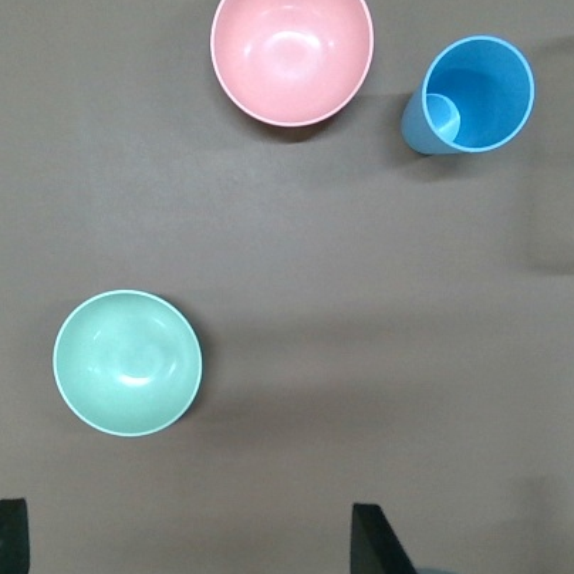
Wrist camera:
- Which half of the frame is the worse place to drop a tool that must not touch the green bowl located at 128,354, left or right?
- left
- If one arm comes in from the left edge of the photo and another from the right, which arm is farther from the blue cup, right or left?
- left
- Would turning the camera left reduce the error in centring the blue cup?
- no
